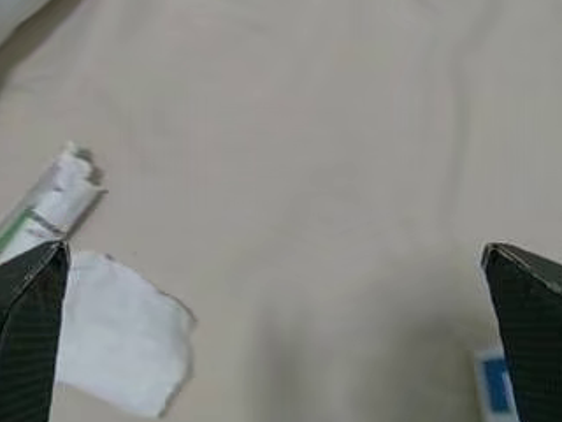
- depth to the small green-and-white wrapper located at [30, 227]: 14.3 inches
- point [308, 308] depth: 13.4 inches
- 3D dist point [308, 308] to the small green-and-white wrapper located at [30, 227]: 5.9 inches
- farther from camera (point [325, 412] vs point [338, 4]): Point [338, 4]
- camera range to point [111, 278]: 13.8 inches
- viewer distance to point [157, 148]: 15.0 inches
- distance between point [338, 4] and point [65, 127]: 6.8 inches
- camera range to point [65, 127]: 15.3 inches
